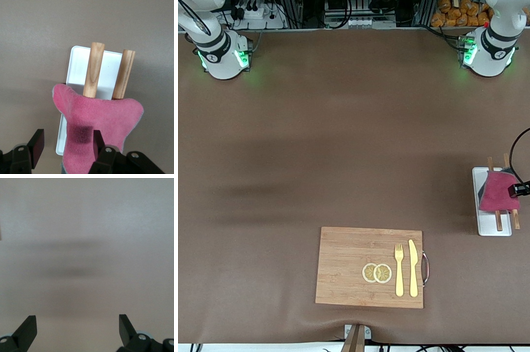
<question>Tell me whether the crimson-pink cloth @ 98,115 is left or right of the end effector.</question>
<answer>Right</answer>
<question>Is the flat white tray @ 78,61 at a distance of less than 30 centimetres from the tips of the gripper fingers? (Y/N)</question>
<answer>Y</answer>
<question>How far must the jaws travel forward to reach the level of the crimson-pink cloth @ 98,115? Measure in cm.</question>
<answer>Roughly 0.6 centimetres</answer>
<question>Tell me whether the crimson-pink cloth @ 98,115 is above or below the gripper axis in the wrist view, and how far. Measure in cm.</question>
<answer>2.9 centimetres up</answer>
